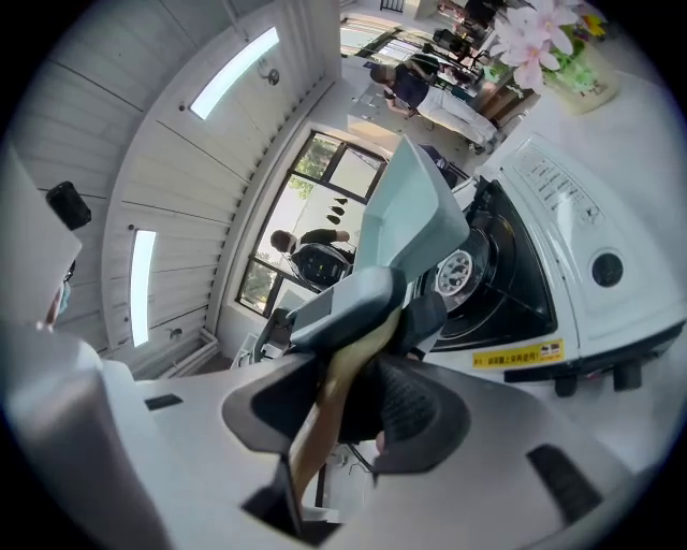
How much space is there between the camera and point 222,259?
2.37 m

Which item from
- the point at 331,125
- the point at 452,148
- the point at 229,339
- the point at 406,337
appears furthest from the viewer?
the point at 229,339

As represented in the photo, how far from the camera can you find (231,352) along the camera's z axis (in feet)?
8.74

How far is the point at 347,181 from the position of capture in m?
2.64

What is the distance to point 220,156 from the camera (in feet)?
4.70

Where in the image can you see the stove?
[557, 247]

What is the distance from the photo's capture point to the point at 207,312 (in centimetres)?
246.6

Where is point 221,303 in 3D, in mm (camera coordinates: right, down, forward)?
(-2357, 527, 2566)

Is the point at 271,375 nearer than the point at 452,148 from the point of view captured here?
Yes

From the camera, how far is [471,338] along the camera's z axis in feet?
0.45

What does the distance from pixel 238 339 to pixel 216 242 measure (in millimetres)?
1838

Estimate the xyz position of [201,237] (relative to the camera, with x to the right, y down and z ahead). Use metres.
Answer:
(-2.054, -0.525, 1.789)

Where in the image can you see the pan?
(413, 215)

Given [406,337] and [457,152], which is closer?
[406,337]

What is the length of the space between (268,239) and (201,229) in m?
1.18

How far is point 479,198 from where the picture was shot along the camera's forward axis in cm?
17.6

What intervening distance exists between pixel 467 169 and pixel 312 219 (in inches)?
101.06

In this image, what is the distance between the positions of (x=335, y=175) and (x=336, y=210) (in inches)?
25.61

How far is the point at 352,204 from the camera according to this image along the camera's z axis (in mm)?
2678

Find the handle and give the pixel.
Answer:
[327,414]
